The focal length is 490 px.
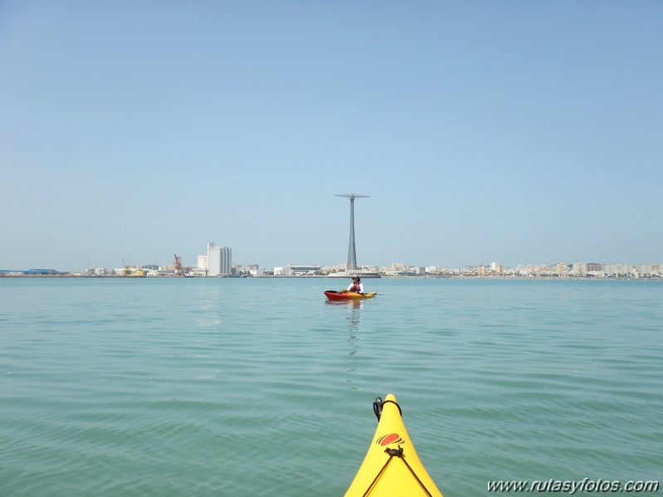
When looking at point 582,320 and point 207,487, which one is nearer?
point 207,487

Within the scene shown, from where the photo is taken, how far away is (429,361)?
14.1 meters

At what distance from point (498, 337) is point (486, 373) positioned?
7977mm

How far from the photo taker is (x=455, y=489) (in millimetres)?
5793

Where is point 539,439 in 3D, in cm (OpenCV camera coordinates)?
(314, 287, 743)

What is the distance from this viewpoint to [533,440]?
289 inches

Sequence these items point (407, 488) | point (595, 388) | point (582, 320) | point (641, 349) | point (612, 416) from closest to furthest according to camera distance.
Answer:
point (407, 488) → point (612, 416) → point (595, 388) → point (641, 349) → point (582, 320)

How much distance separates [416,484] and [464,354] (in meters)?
11.6

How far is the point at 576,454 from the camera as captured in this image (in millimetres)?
6824

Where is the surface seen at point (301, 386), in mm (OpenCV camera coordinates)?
(-658, 3034, 10859)

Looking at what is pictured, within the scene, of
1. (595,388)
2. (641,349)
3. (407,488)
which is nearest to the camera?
(407,488)

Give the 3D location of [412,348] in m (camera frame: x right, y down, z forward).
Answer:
(2.76, 3.38, 16.72)

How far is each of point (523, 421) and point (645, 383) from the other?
493 cm

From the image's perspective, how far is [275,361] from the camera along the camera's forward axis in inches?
553

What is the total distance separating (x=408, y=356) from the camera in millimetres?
15000

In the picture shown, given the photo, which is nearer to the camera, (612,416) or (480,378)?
(612,416)

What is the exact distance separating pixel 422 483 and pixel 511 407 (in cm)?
557

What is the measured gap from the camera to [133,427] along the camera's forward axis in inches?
313

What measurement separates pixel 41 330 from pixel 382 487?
71.9 ft

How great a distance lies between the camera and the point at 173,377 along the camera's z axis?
1179cm

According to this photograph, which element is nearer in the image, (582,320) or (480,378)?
(480,378)

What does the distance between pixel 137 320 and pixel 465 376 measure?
20.0 metres

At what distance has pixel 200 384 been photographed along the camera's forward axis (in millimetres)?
11047
